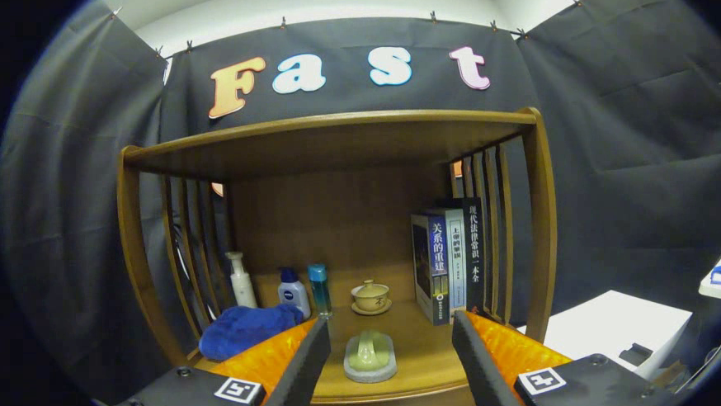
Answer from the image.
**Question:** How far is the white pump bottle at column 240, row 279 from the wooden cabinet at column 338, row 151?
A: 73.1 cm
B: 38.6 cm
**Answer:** B

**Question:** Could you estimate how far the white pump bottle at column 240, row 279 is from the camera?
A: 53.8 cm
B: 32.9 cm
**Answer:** A

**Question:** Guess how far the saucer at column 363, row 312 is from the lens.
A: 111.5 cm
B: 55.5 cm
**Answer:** B

